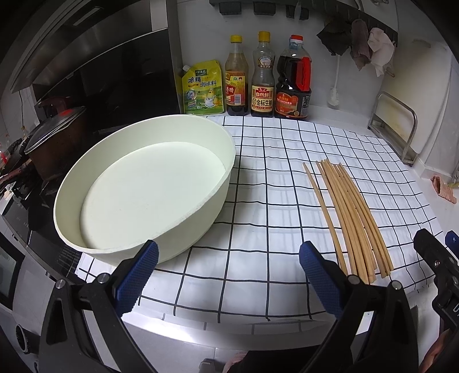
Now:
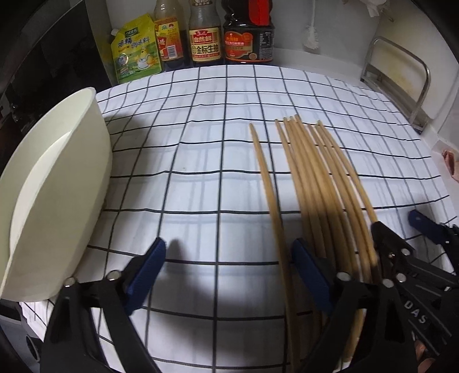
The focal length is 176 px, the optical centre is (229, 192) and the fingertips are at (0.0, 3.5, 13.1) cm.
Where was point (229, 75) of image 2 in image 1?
[283, 127]
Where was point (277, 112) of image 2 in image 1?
[316, 156]
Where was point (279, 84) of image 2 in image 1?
[314, 136]
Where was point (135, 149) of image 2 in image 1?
[234, 168]
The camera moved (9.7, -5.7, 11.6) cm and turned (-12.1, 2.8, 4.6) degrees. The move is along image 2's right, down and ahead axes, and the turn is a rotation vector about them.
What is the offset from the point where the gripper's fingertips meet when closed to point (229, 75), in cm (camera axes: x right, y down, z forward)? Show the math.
In image 1: (283, 127)
Lens distortion: too large to triangulate
Depth by eye ≈ 24.6 cm
Right of the camera ≈ 0.1 cm
Down from the camera ≈ -19.4 cm
From the fingertips = (right, down, depth) − fingertips = (0.1, -19.4, 24.6) − (0.0, 3.5, 13.1) = (0.1, -22.9, 11.5) cm
Would closing now pinch that exact spot? no
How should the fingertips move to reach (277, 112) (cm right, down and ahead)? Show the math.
In image 1: (316, 156)
Lens distortion: too large to triangulate
Depth by eye ≈ 20.3 cm
Right of the camera ≈ 6.2 cm
Down from the camera ≈ -10.3 cm
From the fingertips = (right, down, depth) − fingertips = (6.2, -10.3, 20.3) − (0.0, 3.5, 13.1) = (6.2, -13.8, 7.2) cm
Would closing now pinch that exact spot? no
